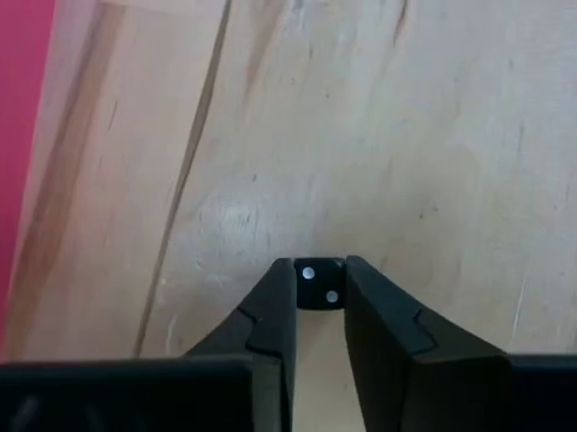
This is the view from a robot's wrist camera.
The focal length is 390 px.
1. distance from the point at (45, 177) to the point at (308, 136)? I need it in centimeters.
Roughly 8.4 cm.
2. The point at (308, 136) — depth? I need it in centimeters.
Close to 12.0 cm.
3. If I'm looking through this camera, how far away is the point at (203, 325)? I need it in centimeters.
Close to 11.6 cm.
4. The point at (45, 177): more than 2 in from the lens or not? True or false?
True
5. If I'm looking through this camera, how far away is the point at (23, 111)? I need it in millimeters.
Close to 126 mm.
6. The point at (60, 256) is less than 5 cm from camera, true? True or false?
False
